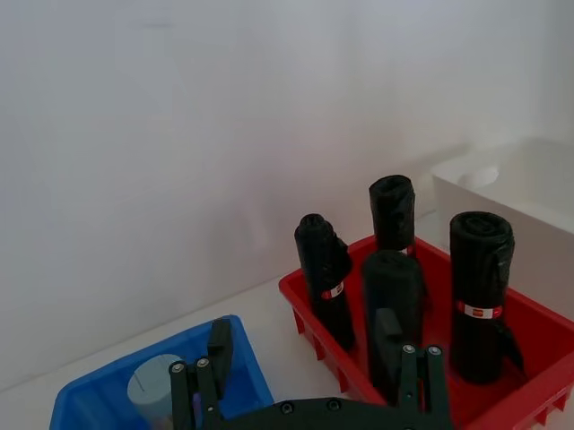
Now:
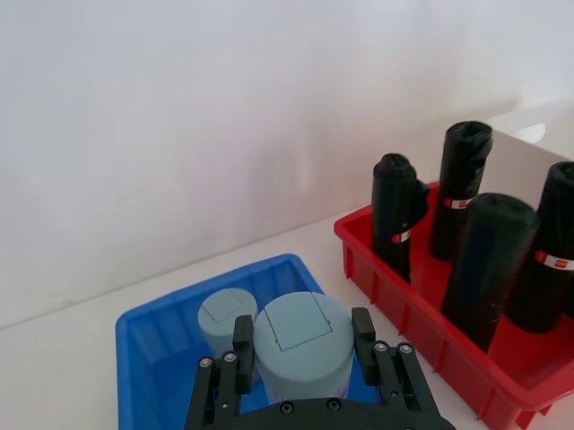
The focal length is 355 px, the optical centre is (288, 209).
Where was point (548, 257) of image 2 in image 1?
[466, 306]
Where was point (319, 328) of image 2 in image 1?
hidden
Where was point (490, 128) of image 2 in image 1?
[410, 180]
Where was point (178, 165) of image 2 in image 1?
[132, 235]
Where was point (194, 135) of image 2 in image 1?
[144, 207]
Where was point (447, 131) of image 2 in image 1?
[371, 186]
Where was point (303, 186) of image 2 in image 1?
[261, 244]
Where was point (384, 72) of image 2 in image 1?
[325, 132]
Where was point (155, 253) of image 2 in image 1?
[118, 318]
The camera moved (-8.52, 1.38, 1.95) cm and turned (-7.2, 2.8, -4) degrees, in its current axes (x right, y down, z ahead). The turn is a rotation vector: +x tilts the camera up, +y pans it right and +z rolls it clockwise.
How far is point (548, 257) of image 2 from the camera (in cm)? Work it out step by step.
Same point in image 1: (466, 306)
Lens distortion: small
With the camera's turn undone = (466, 306) rotated by (7.2, -2.8, 4) degrees = (435, 269)
Disparity in x = 435 − 548 = -113 px
Pixels from centre = 435 − 288 = 147 px
Depth = (focal length × move right − pixels from centre × move ahead) ÷ disparity = (355 × (-8.52) − 147 × 1.95) ÷ (-113) = (-3024.6 − 286.65) ÷ (-113) = -3311.25 ÷ (-113) = 29.3 cm
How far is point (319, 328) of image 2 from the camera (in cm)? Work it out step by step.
Same point in image 1: hidden, so can't triangulate
Estimated depth ≈ 17.6 cm
